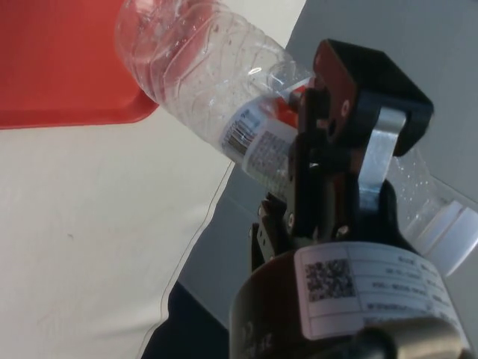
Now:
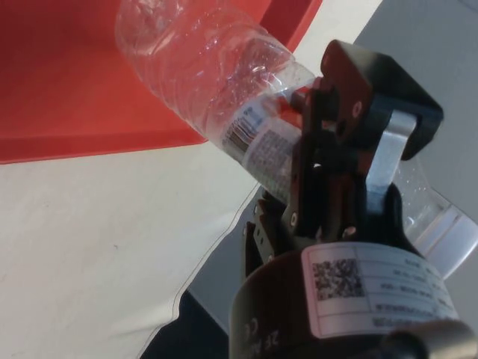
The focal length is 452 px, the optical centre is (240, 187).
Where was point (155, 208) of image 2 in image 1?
[107, 195]
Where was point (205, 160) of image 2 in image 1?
[152, 144]
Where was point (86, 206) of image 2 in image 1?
[21, 189]
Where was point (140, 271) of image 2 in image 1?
[109, 265]
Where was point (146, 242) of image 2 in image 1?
[107, 233]
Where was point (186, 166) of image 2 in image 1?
[131, 150]
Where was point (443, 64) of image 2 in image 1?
[423, 47]
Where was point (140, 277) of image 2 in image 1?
[111, 271]
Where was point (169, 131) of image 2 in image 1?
[98, 110]
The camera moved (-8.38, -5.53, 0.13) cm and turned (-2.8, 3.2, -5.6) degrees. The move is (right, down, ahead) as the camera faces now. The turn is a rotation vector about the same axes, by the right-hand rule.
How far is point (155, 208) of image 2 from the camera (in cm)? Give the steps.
Match in image 1: (107, 195)
Lens distortion: small
Without the rotation = (107, 195) rotated by (2.8, -3.2, 5.6) degrees = (80, 158)
Parallax in x = 80 - 155 = -75 px
Pixels from centre = 80 - 240 = -160 px
Depth = (focal length * move right - pixels from centre * move ahead) / parallax = (452 * (-8.38) - (-160) * 0.13) / (-75) = (-3787.76 - (-20.8)) / (-75) = -3766.96 / (-75) = 50.2 cm
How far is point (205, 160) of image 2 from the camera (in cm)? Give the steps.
Match in image 1: (152, 144)
Lens distortion: small
Without the rotation = (152, 144) rotated by (2.8, -3.2, 5.6) degrees = (131, 111)
Parallax in x = 131 - 205 = -74 px
Pixels from centre = 131 - 240 = -109 px
Depth = (focal length * move right - pixels from centre * move ahead) / parallax = (452 * (-8.38) - (-109) * 0.13) / (-74) = (-3787.76 - (-14.17)) / (-74) = -3773.59 / (-74) = 51.0 cm
